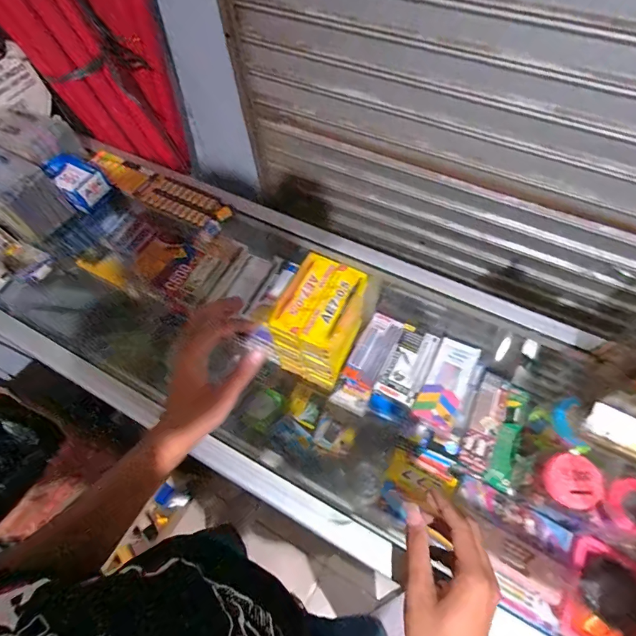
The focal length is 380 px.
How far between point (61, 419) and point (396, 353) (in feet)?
2.127

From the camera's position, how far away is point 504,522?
0.575 meters

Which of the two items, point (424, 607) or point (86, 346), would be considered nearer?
point (424, 607)

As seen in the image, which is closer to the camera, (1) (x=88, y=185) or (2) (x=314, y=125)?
(1) (x=88, y=185)

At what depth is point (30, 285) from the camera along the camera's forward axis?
2.671ft

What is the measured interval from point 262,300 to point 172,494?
0.835 meters

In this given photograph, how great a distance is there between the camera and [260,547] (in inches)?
49.27

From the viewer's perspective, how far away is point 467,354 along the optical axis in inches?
25.53

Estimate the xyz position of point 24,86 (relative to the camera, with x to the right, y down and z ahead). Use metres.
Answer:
(-0.503, -0.395, 0.645)

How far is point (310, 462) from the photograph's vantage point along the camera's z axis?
887 millimetres

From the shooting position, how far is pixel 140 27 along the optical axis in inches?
26.08

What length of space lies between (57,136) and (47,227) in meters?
0.153

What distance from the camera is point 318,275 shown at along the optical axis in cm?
63.4

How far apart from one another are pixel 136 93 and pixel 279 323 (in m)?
0.631

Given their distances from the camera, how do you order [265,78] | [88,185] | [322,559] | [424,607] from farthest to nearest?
[322,559], [265,78], [88,185], [424,607]

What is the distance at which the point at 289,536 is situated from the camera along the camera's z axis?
126.6 centimetres

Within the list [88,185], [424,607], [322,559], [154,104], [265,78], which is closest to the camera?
[424,607]

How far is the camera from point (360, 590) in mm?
1183

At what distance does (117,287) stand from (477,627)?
948mm

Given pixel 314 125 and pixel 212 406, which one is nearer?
pixel 212 406

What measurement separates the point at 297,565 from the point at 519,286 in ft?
3.605

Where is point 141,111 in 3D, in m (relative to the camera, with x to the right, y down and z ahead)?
(-0.408, -0.479, 0.873)

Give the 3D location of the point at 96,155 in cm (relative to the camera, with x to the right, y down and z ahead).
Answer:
(-38.6, -28.3, 65.6)
